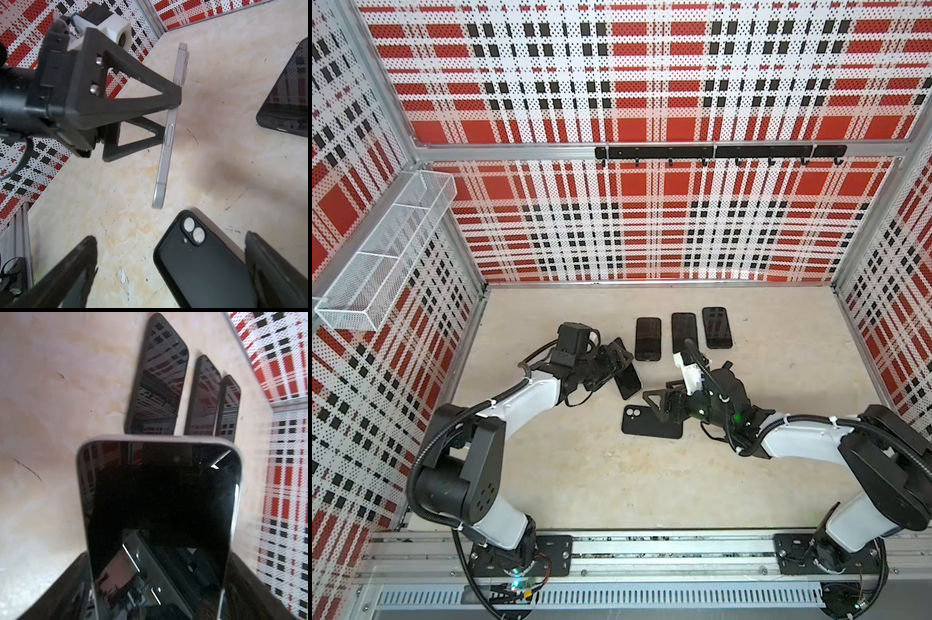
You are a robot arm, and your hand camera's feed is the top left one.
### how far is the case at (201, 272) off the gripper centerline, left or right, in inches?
1.4 in right

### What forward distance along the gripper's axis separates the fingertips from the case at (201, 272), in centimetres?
Approximately 4.9 cm

